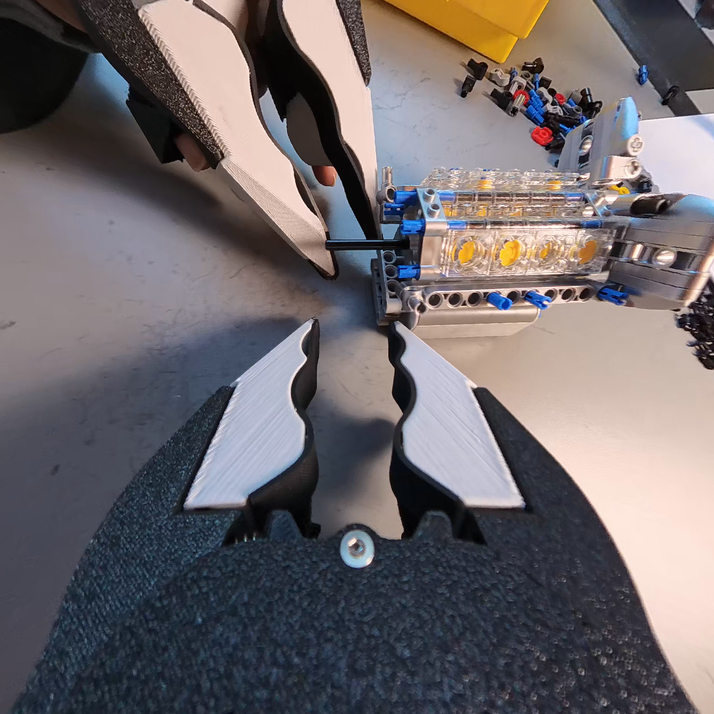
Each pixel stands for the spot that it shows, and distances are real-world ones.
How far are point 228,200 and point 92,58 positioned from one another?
13.2 centimetres

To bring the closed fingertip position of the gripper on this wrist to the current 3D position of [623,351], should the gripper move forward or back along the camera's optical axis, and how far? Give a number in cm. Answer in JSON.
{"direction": "forward", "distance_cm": 3.2}

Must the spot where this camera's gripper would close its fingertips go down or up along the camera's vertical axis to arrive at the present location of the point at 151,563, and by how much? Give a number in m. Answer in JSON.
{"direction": "down", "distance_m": 0.051}

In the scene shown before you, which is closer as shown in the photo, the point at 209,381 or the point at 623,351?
the point at 209,381

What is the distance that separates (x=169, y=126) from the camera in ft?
0.366

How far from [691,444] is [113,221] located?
348 mm

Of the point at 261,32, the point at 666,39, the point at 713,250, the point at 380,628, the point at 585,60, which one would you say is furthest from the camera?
the point at 666,39

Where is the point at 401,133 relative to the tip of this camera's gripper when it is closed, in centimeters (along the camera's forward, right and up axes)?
(5.6, 3.1, 14.1)

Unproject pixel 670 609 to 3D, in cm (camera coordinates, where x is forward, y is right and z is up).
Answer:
(14.7, 15.4, -12.4)

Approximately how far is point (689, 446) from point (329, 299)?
0.224m

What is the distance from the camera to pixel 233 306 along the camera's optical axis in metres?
0.158

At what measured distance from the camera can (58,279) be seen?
0.148 meters

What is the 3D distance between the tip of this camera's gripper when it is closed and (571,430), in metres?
0.132

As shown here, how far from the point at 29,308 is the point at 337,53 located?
17.9 centimetres

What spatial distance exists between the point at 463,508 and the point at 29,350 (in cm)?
19.1

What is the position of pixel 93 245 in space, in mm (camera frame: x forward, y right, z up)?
(155, -137, 58)

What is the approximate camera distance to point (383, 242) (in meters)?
0.126

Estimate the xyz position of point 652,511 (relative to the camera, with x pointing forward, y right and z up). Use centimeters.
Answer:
(16.0, 15.8, -8.2)

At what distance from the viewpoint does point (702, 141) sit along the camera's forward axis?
249 millimetres

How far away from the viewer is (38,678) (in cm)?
4.2

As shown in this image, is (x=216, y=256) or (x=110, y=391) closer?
(x=110, y=391)

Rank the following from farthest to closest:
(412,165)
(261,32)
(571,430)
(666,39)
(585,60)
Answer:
(666,39)
(585,60)
(412,165)
(571,430)
(261,32)

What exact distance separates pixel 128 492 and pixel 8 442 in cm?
11.7

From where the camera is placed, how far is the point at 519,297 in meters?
0.118

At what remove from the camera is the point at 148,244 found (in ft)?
0.525

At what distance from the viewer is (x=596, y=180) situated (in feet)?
0.402

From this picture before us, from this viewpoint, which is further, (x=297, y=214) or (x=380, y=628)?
(x=297, y=214)
